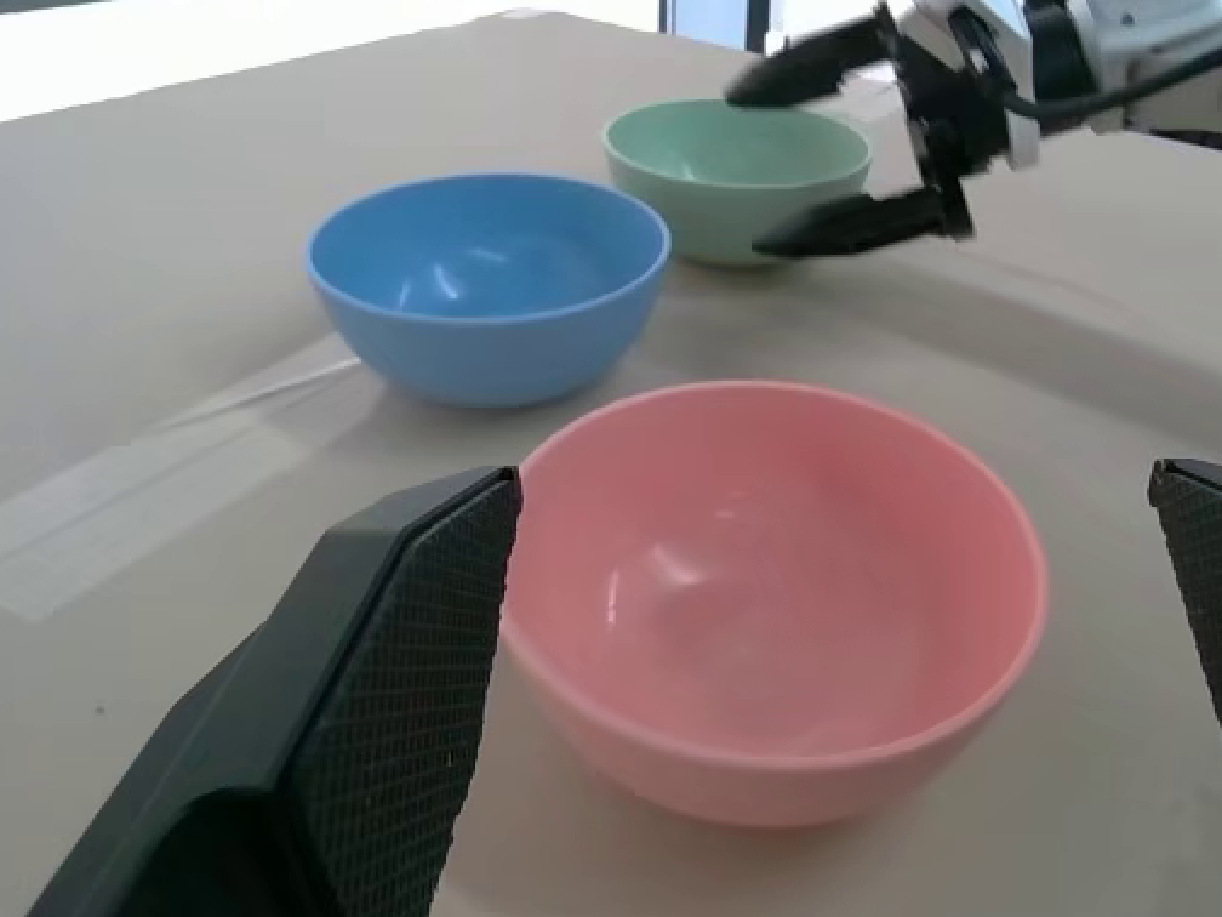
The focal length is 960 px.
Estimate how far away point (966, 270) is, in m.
0.49
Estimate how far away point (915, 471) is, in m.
0.28
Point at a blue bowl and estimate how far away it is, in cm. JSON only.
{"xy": [495, 287], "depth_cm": 42.0}
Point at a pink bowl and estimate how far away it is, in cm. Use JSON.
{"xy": [777, 602], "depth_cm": 27.8}
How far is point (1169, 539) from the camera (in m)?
0.10
